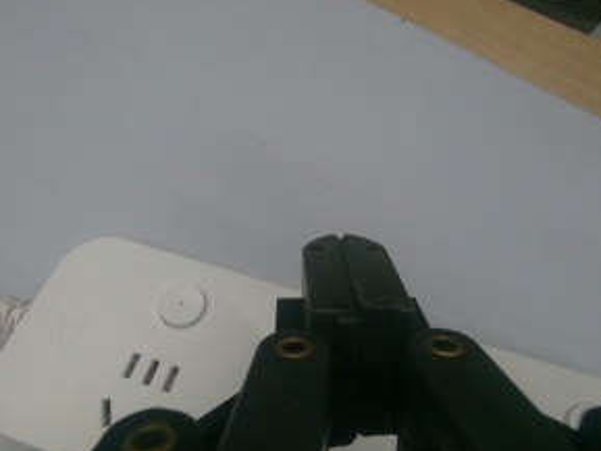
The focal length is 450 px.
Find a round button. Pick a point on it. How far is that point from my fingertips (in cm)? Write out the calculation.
Where the fingertips would meet: at (325, 279), depth ≈ 11.2 cm
Round button: at (181, 306), depth ≈ 14.1 cm
Forward = object depth - fingertip depth = 14.1 - 11.2 = 2.9 cm
Right of the fingertips ≈ -4.3 cm
Down from the fingertips ≈ 1.1 cm
Straight-line distance = √(forward² + right² + down²) = √(2.9² + (-4.3)² + 1.1²) = 5.3 cm
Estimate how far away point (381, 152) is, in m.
0.216
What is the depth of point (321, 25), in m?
0.262
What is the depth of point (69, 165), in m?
0.209
